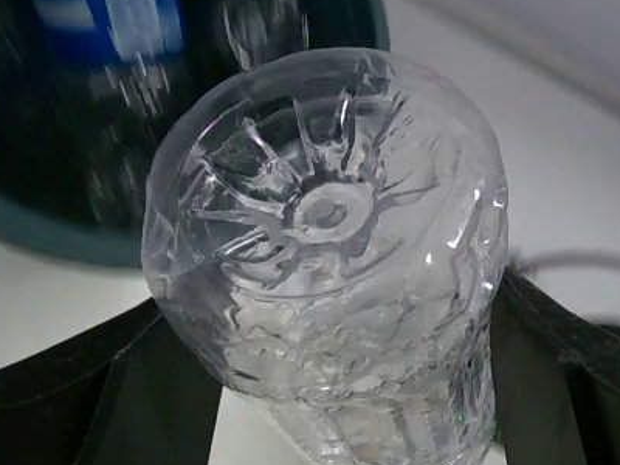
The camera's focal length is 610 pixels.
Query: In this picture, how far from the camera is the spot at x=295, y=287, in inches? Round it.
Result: From where the picture was taken, the spot at x=295, y=287 is about 5 inches away.
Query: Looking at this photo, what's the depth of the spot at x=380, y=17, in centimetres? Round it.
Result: Looking through the camera, the spot at x=380, y=17 is about 32 centimetres away.
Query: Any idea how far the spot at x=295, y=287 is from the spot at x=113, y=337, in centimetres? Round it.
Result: The spot at x=113, y=337 lies at a distance from the spot at x=295, y=287 of about 3 centimetres.
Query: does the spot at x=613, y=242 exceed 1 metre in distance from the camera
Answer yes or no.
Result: no
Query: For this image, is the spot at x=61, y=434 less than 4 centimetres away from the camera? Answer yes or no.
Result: no
